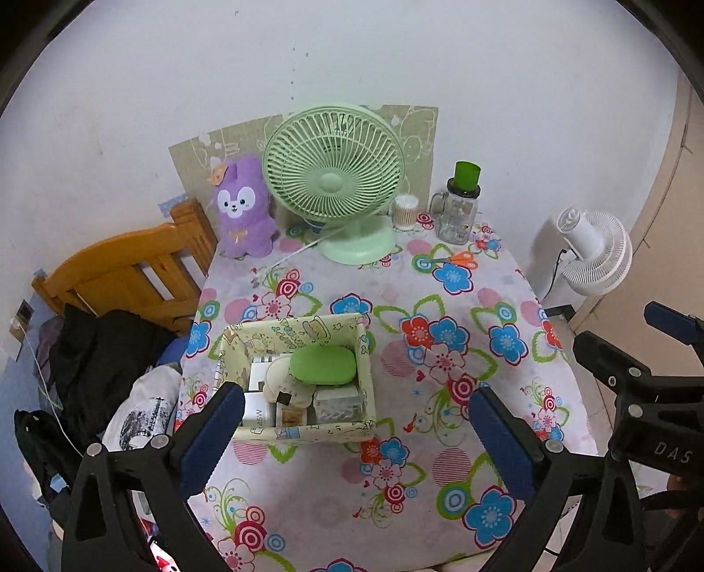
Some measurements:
* **the point at column 292, row 143 z distance from camera (cm):** 31.7
* **proximity winner the point at column 512, row 127 vs the point at column 571, row 221:** point at column 512, row 127
* **the point at column 231, row 238 depth estimate (cm):** 54.2
* **the point at column 582, row 252 depth from viewpoint (cm):** 58.6
